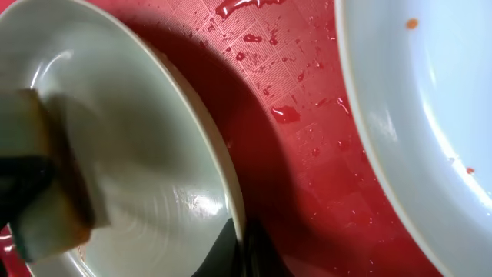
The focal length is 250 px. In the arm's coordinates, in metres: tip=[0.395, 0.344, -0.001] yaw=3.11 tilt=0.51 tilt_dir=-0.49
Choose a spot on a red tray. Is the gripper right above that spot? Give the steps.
Red tray: pixel (292, 138)
Spot straight below the gripper: (244, 228)
Offset right in the picture ≈ 0.016 m
Offset up in the picture ≈ 0.037 m
Picture right, in the arm's axes = (cos(yaw), sin(yaw)) = (cos(3.11), sin(3.11)) = (-1.000, 0.032)
Picture up, in the arm's axes = (-sin(yaw), cos(yaw)) = (-0.032, -1.000)
Move = offset right · picture right + offset up · picture up = 0.016 · (-1.000, 0.032) + 0.037 · (-0.032, -1.000) = (-0.017, -0.036) m
Target = tip + move = (0.395, 0.344) + (-0.017, -0.036) = (0.378, 0.308) m
Distance to move = √((-0.017)² + (-0.036)²) = 0.040 m
Lined up (within 0.02 m)? 0.040 ≥ 0.02, so no
